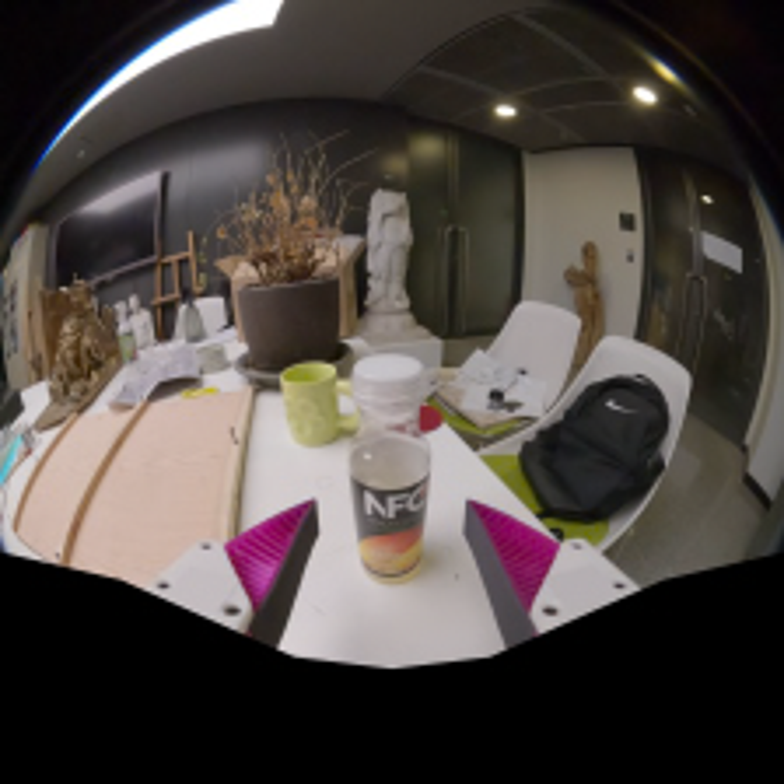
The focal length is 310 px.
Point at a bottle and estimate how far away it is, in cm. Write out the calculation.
Pixel: (386, 456)
Edge pixels: (351, 469), (428, 469)
Size in the image = 428 - 351 = 77 px
Physical size ≈ 4.8 cm
Distance from the camera = focal length × physical size / size in the image = 310 × 4.8 / 77 = 19.3 cm
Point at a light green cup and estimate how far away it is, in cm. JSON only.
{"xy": [313, 390], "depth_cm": 37.9}
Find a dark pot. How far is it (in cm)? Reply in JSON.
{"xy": [288, 323], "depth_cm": 54.1}
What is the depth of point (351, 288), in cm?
91.8
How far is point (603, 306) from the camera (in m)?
2.695
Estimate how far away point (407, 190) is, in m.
2.662
